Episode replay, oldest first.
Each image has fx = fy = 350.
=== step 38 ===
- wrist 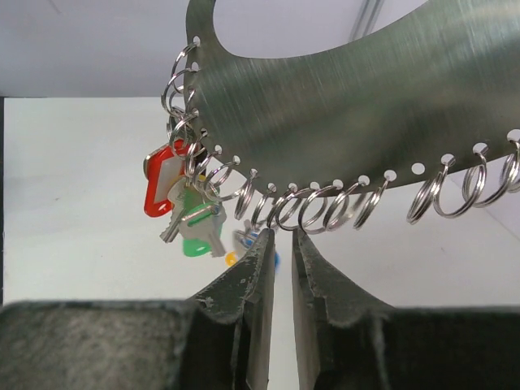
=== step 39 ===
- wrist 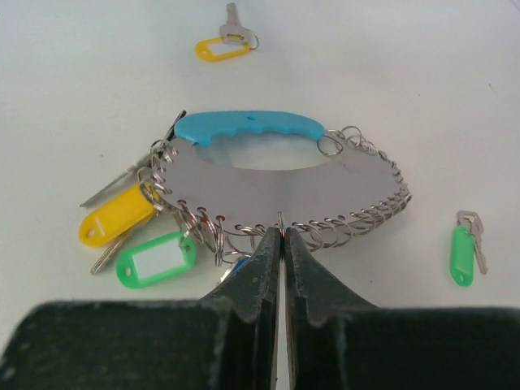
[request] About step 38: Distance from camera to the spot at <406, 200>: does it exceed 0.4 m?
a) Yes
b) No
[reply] a
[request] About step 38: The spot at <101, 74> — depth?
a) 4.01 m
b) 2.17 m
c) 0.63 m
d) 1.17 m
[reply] c
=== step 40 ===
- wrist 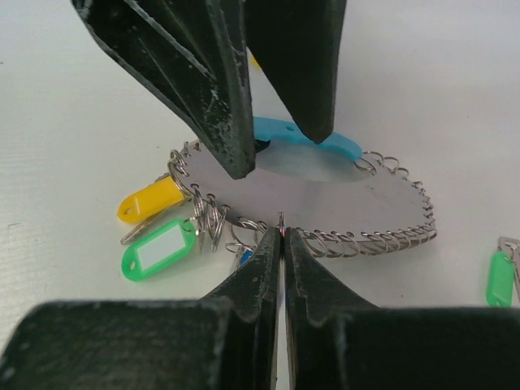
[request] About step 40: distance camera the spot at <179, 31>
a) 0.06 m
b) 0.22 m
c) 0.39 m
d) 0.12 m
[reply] d
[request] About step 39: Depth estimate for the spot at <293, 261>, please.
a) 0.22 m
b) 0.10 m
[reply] b
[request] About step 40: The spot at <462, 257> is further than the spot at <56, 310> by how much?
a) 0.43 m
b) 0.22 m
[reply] b
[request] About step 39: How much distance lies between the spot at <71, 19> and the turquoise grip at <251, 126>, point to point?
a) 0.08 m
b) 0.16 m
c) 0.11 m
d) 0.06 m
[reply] b
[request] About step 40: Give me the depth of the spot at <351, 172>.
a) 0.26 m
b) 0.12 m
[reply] a
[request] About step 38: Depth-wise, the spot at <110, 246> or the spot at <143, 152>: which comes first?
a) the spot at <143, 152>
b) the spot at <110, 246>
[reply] b
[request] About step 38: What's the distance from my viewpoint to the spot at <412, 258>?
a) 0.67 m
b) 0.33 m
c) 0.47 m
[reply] c
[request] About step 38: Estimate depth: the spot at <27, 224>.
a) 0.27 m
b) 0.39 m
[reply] b
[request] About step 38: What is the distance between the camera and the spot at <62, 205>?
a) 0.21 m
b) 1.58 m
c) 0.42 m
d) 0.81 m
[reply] c
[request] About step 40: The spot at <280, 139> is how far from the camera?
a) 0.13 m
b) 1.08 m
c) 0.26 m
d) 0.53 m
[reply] c
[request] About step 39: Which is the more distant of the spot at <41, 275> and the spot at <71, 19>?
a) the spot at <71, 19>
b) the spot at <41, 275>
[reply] a
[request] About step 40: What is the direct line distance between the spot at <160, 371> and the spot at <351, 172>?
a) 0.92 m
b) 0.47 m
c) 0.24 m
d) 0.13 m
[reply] c
